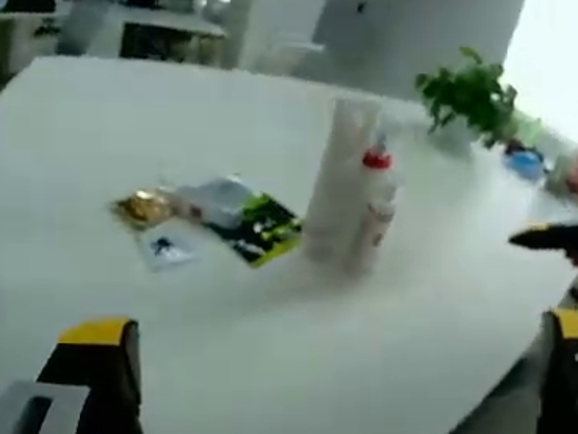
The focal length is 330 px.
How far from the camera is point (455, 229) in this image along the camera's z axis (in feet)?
1.809

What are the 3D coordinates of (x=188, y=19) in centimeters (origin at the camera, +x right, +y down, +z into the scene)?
(-98.8, -173.9, 257.1)

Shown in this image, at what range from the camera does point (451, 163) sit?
0.887 metres

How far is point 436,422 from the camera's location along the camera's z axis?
0.788ft

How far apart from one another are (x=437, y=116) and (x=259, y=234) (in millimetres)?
865

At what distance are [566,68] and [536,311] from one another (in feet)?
7.510

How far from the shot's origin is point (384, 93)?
9.872 feet

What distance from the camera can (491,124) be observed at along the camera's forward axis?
0.897m

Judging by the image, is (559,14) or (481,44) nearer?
(559,14)

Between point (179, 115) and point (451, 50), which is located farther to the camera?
point (451, 50)

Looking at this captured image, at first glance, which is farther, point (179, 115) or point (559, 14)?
point (559, 14)

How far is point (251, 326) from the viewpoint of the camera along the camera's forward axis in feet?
0.993

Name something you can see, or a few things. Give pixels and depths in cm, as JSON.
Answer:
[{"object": "tall white tube", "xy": [342, 179], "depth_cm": 36.0}, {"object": "white desk", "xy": [66, 199], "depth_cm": 36.0}, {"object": "potted plant", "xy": [470, 97], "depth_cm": 88.1}, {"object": "red-collared pump bottle", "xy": [375, 206], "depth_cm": 36.0}]

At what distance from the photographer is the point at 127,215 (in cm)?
36.9

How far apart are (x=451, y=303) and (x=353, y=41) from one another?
350.2 centimetres

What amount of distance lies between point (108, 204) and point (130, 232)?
0.060 meters

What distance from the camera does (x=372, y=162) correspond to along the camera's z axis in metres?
0.367

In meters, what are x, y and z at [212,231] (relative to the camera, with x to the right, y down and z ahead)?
(-0.093, 0.018, 0.398)
